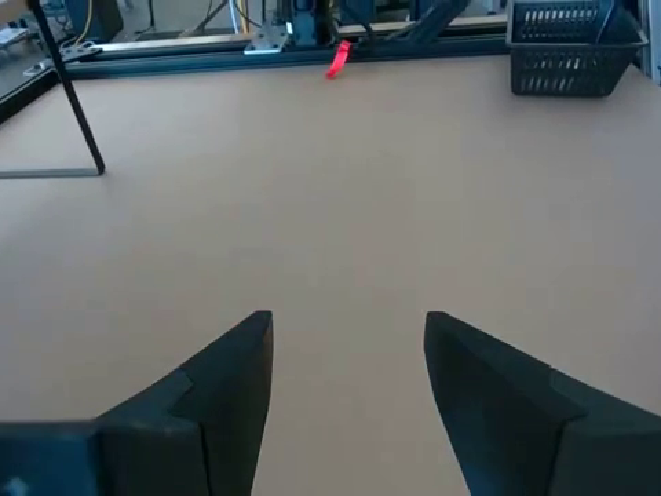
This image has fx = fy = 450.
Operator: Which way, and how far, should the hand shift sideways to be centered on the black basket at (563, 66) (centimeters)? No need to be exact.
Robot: right 22 cm
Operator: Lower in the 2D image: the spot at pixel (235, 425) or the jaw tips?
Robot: the spot at pixel (235, 425)
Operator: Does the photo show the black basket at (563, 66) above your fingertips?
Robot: yes
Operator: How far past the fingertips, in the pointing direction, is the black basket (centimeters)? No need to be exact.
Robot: roughly 34 cm
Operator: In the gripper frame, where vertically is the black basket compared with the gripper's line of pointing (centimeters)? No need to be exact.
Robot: up 8 cm
